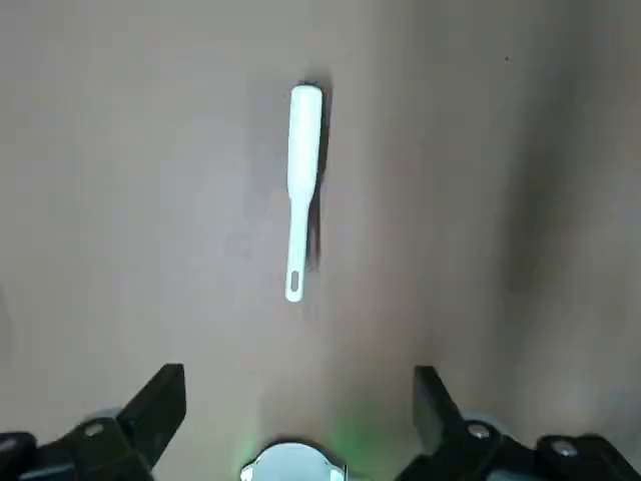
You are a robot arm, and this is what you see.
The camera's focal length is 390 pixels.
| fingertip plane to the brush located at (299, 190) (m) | 0.373 |
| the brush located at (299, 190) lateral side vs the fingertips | left |
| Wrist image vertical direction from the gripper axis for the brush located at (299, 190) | up |
